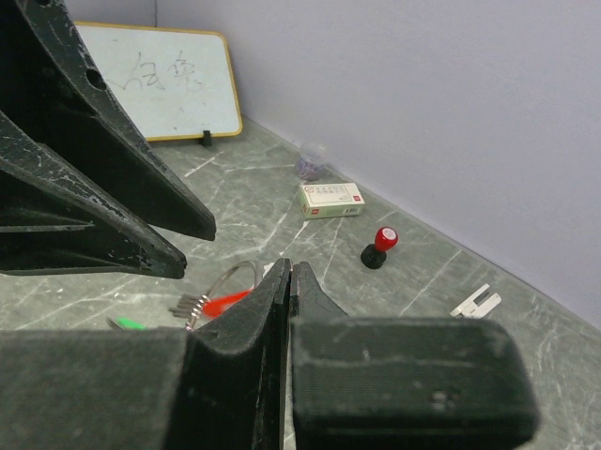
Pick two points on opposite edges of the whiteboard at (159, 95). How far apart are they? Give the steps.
Actual size ≈ 21.4 cm
Edge pixels: (159, 28), (159, 140)
Size in pixels = 140 - 28 = 112 px
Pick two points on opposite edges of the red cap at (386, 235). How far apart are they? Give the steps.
Actual size ≈ 3.8 cm
Edge pixels: (386, 227), (386, 250)
Size in pixels = 250 - 227 = 23 px
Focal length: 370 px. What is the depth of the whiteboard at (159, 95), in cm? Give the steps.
Distance = focal length × actual size / size in pixels = 370 × 21.4 / 112 = 70.7 cm
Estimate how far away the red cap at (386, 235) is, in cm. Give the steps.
Distance = focal length × actual size / size in pixels = 370 × 3.8 / 23 = 61.1 cm
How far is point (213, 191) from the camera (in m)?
0.65
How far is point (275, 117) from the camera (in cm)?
79.9
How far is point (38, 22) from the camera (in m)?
0.14
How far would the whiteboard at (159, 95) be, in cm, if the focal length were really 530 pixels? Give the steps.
Distance = focal length × actual size / size in pixels = 530 × 21.4 / 112 = 101.3 cm
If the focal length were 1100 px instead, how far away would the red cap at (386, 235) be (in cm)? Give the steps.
Distance = focal length × actual size / size in pixels = 1100 × 3.8 / 23 = 181.7 cm
